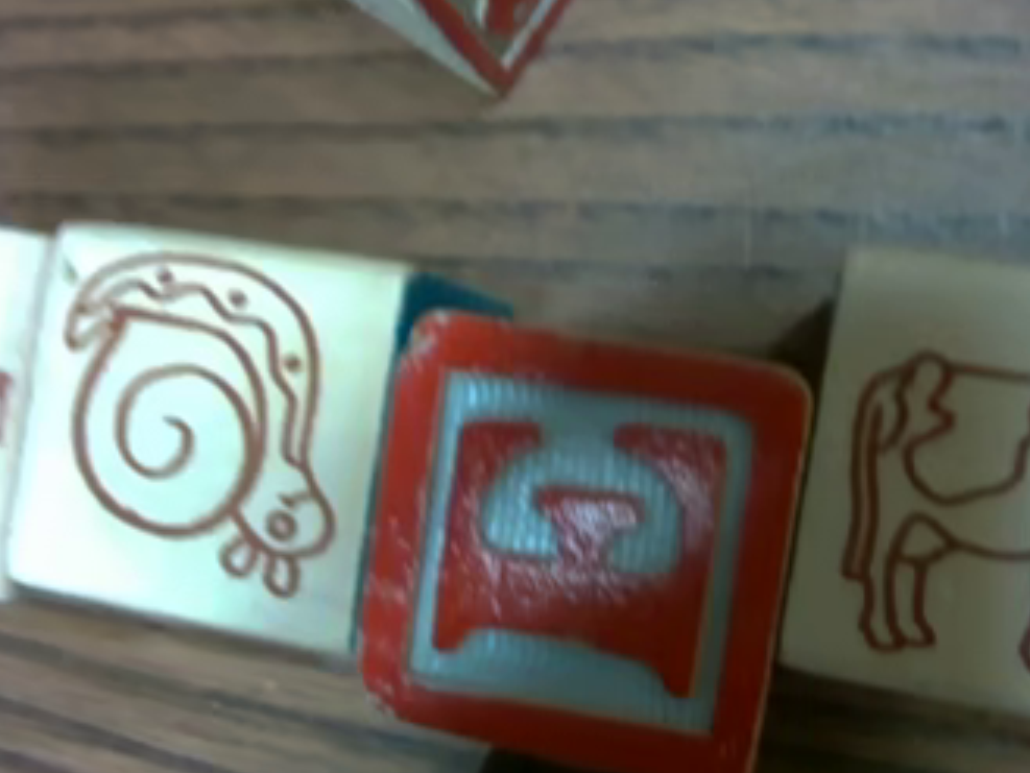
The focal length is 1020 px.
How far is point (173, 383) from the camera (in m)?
0.078
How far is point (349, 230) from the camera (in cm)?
10.7
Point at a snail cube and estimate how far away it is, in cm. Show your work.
Pixel: (214, 339)
Opposite edges: (197, 625), (276, 248)
Size in the image = √((276 - 197)² + (625 - 248)²) = 385 px
Physical size ≈ 2.9 cm
Distance = focal length × physical size / size in the image = 1020 × 2.9 / 385 = 7.7 cm
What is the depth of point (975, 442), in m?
0.067
